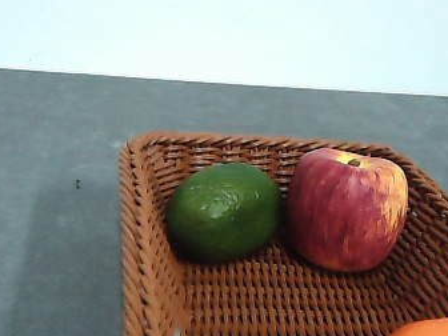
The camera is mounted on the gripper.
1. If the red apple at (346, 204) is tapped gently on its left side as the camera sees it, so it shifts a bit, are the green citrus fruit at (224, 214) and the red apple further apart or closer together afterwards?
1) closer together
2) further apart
2) further apart
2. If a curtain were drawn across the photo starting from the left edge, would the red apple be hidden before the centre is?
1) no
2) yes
1) no
